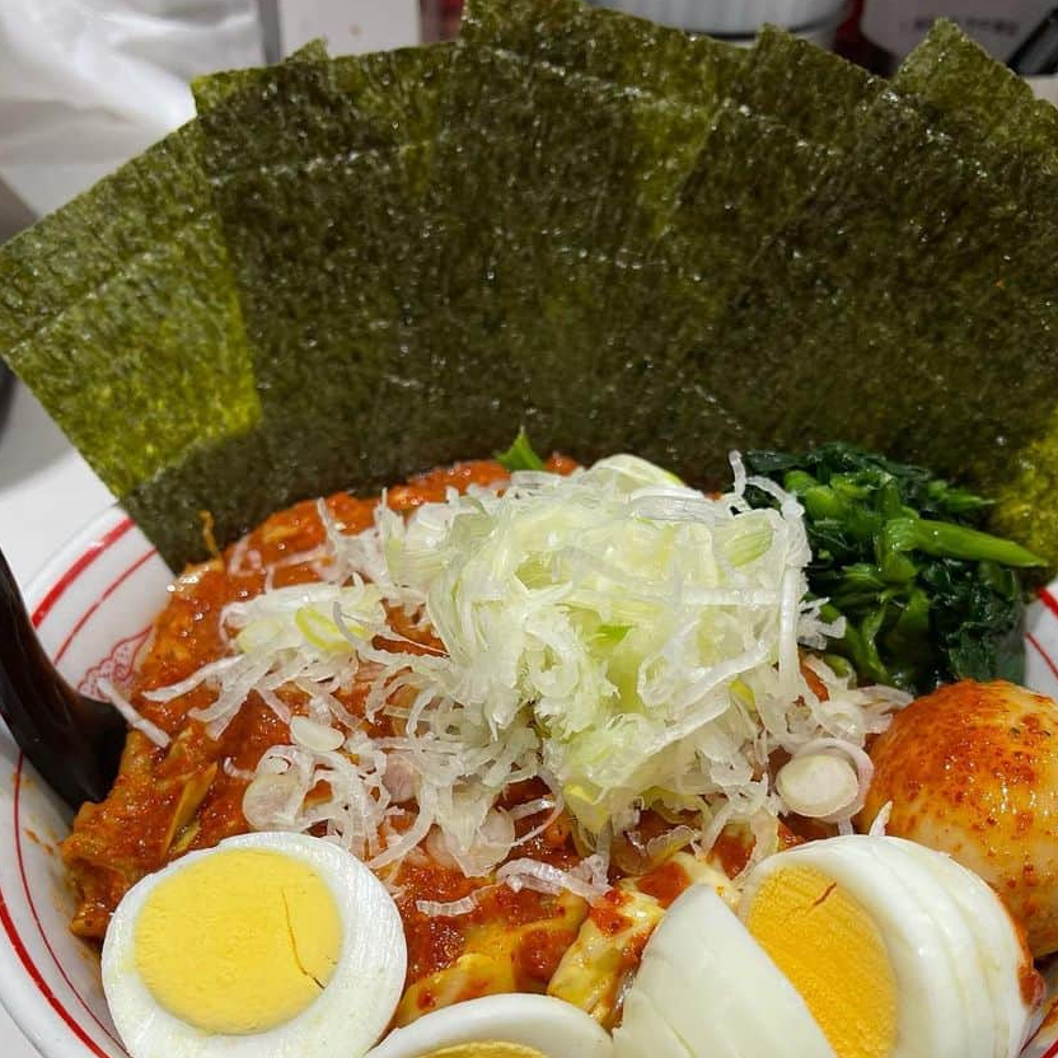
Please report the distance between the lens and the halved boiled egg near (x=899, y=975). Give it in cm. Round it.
Approximately 26 centimetres.
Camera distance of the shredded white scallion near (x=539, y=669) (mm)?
It's about 303 millimetres away.
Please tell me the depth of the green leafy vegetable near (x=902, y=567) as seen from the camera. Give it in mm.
Around 334 millimetres.
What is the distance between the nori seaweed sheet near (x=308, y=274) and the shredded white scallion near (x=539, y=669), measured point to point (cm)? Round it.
Around 11 centimetres.
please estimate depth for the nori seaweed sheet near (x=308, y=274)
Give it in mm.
Around 355 millimetres.
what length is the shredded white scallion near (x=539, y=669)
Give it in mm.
137 millimetres.
